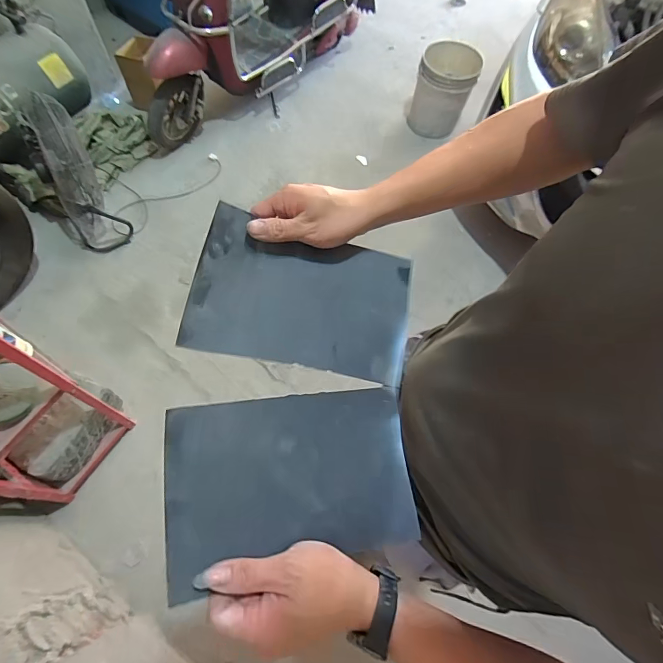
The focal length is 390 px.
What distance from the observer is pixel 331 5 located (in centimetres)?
188.7

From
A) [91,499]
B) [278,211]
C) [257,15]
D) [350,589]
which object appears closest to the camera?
[350,589]

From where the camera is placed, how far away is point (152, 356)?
4.775 feet

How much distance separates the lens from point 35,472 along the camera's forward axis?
1.095 metres

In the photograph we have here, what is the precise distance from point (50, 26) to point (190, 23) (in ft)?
2.264

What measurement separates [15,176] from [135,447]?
4.350ft

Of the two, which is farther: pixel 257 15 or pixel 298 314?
pixel 257 15

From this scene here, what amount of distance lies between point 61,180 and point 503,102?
166.5cm

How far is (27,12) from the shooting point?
4.554 ft

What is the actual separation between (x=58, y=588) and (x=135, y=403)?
0.541 m

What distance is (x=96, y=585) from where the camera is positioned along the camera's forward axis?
1.087m

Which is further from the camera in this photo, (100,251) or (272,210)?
(100,251)

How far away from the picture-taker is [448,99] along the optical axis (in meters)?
1.807

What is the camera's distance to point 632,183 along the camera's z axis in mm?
226

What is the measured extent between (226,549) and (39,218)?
1948 millimetres

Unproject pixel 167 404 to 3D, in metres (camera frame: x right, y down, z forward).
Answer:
(-0.601, 0.261, 1.403)

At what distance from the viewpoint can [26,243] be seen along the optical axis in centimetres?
135.8

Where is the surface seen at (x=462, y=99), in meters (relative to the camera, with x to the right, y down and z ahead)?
(0.631, -1.134, 1.868)

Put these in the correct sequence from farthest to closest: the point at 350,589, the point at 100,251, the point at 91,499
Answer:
the point at 100,251 > the point at 91,499 > the point at 350,589

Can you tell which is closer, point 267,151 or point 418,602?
point 418,602

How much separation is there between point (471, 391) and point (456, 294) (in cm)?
144.0

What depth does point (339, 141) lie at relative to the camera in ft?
6.434

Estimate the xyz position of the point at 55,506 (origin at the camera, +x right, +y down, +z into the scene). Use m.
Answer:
(-0.880, 0.550, 1.219)
